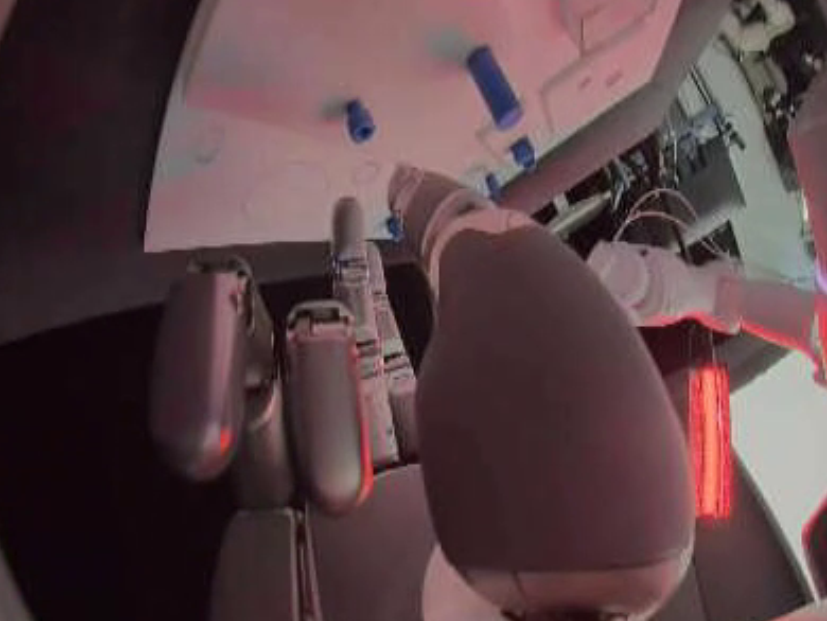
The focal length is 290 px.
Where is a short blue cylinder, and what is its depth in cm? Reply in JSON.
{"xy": [505, 109], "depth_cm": 13.5}
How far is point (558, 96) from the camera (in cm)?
23.5
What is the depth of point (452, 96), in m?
0.17
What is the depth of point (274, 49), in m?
0.08
